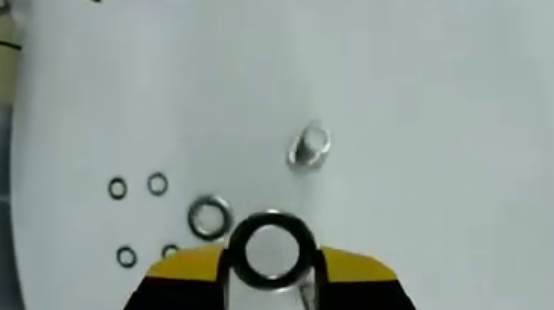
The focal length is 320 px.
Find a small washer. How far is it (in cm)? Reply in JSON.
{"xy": [209, 201], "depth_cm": 23.8}
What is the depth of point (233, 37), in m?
0.278
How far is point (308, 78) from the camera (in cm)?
26.5
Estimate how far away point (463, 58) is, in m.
0.267
